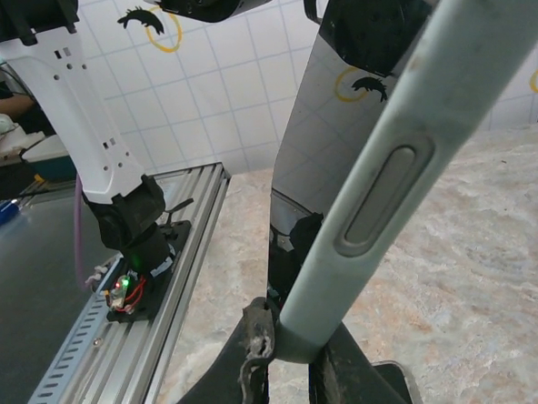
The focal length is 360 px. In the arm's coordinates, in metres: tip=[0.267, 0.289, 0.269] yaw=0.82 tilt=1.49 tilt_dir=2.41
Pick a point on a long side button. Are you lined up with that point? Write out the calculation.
Long side button: at (378, 196)
Where the gripper would land if lowered straight down: below the picture
Offset right in the picture ≈ 0.023 m
Offset up in the picture ≈ -0.018 m (measured parallel to the ground, though from here the point appears above the landing spot)
Picture right, in the arm's axes = (cos(yaw), sin(yaw)) = (cos(0.82), sin(0.82)) = (0.682, 0.731)
Picture up, in the arm's axes = (-sin(yaw), cos(yaw)) = (-0.731, 0.682)
Move = offset right × picture right + offset up × picture up = 0.023 × (0.682, 0.731) + (-0.018) × (-0.731, 0.682) = (0.029, 0.005) m
Goal = tip + move = (0.267, 0.289) + (0.029, 0.005) = (0.296, 0.294) m
Length of the move = √(0.029² + 0.005²) = 0.029 m
Lined up (within 0.02 m)? 0.029 ≥ 0.02, so no
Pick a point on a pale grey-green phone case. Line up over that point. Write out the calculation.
Pale grey-green phone case: at (462, 67)
Where the gripper would land if lowered straight down: below the picture
Offset right in the picture ≈ 0.035 m
Offset up in the picture ≈ -0.020 m (measured parallel to the ground, though from here the point appears above the landing spot)
Picture right, in the arm's axes = (cos(yaw), sin(yaw)) = (cos(0.82), sin(0.82)) = (0.682, 0.731)
Picture up, in the arm's axes = (-sin(yaw), cos(yaw)) = (-0.731, 0.682)
Move = offset right × picture right + offset up × picture up = 0.035 × (0.682, 0.731) + (-0.020) × (-0.731, 0.682) = (0.038, 0.012) m
Goal = tip + move = (0.267, 0.289) + (0.038, 0.012) = (0.305, 0.301) m
Length of the move = √(0.038² + 0.012²) = 0.040 m
Lined up already (within 0.02 m)? 0.040 ≥ 0.02, so no
